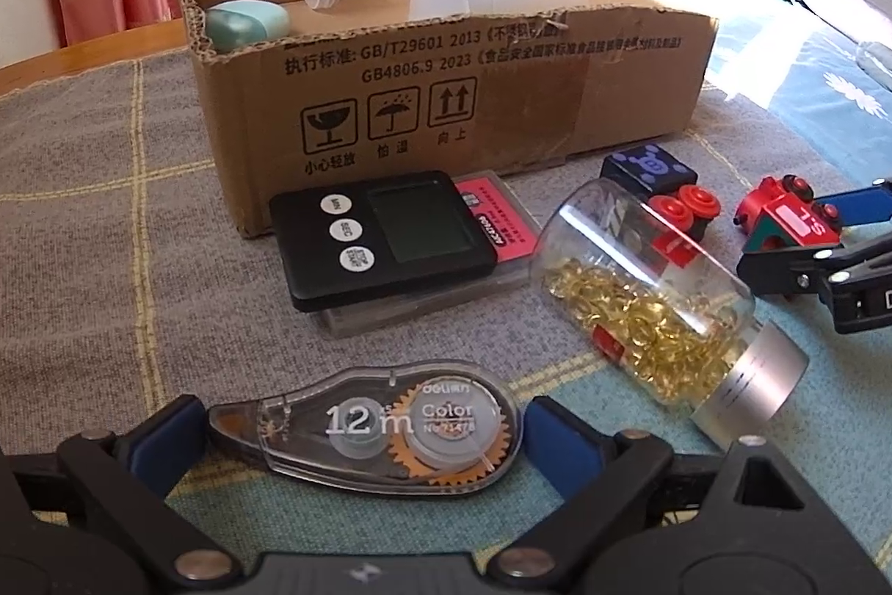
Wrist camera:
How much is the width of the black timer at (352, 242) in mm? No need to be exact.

Around 69 mm

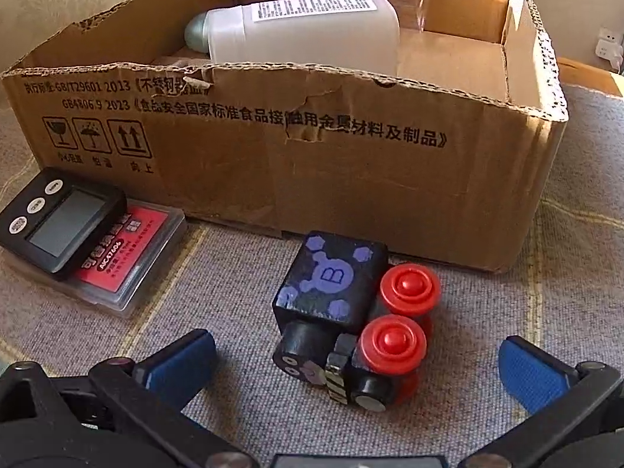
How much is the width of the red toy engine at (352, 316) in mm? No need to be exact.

Around 49 mm

